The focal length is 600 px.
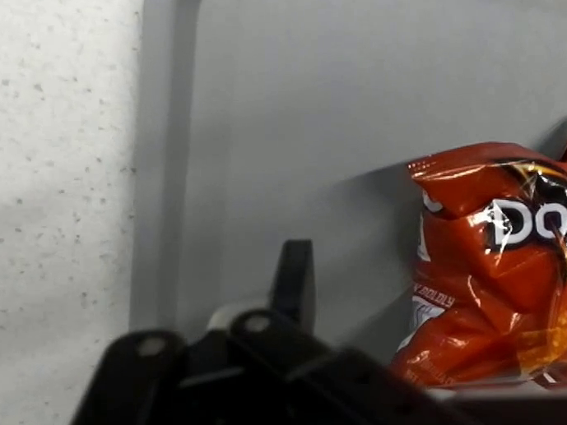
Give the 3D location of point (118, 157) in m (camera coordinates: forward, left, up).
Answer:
(0.281, 0.073, 0.025)

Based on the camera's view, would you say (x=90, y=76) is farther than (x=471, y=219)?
Yes

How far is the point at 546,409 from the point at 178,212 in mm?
220

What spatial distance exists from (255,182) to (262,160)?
0.011 metres

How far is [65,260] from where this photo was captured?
294 millimetres

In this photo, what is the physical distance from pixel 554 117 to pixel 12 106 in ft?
0.830

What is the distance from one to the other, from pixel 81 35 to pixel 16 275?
113 mm

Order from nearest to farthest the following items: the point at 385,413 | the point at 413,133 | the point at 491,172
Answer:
the point at 385,413 → the point at 491,172 → the point at 413,133

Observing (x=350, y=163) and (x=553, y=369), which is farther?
(x=350, y=163)

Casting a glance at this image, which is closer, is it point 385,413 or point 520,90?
point 385,413

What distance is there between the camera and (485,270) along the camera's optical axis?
9.87 inches

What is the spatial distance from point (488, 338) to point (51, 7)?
232 mm

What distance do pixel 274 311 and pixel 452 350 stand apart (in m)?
0.171

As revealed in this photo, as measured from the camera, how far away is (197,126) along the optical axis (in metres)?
0.278

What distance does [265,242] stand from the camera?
0.981 feet

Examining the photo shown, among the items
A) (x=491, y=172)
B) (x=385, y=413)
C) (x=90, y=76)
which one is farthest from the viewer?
(x=90, y=76)

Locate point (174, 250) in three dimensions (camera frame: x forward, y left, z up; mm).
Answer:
(291, 50, -17)

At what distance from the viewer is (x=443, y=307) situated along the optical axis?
28.1cm

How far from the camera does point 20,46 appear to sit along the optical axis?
262mm

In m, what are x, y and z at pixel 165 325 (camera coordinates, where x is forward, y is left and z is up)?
(0.300, 0.055, -0.054)

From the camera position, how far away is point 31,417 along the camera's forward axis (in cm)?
31.7

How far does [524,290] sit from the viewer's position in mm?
249

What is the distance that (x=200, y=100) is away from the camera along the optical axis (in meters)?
0.275
